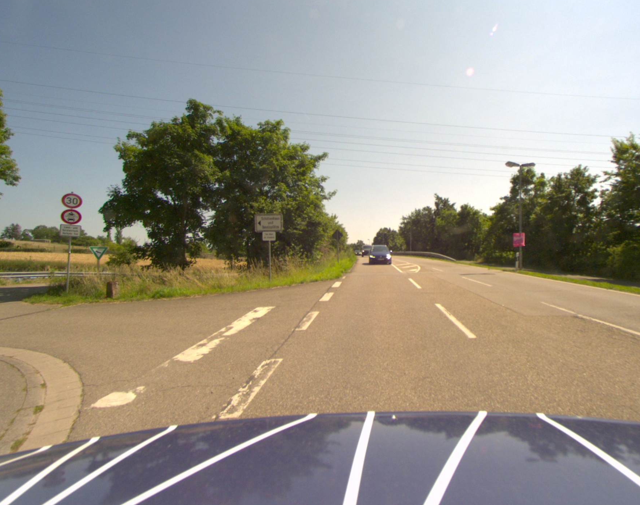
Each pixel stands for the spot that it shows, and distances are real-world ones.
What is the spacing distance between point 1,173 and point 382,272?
20.3m

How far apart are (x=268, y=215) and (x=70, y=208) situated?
295 inches

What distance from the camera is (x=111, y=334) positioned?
7965mm

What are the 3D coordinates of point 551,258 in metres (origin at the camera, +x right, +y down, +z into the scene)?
(17.41, 0.45, 22.24)

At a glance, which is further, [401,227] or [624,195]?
[401,227]

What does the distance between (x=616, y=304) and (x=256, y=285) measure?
38.1 ft

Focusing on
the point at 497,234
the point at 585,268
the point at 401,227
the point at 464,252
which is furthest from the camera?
the point at 401,227

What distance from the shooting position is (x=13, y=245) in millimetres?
73862

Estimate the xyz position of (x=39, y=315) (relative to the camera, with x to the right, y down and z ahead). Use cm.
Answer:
(-809, 187, 1130)

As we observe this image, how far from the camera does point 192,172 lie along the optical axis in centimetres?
1692

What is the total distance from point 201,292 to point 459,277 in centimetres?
1087

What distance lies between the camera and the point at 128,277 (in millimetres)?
15763

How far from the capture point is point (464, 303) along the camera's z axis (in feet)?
27.0

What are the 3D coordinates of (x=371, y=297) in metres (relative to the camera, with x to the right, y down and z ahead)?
(1.68, 1.38, 10.04)

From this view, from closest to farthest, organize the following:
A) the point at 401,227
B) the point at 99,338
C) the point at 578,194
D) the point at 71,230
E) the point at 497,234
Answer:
the point at 99,338 → the point at 71,230 → the point at 578,194 → the point at 497,234 → the point at 401,227

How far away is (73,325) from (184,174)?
29.9 feet

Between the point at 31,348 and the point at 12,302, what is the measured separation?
32.9 ft

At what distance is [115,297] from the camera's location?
1300 centimetres

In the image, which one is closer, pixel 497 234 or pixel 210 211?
pixel 210 211

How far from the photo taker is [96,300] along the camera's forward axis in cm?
1329

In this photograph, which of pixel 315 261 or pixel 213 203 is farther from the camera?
pixel 315 261

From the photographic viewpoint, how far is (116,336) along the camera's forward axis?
25.3 feet

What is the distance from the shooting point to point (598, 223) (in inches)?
817
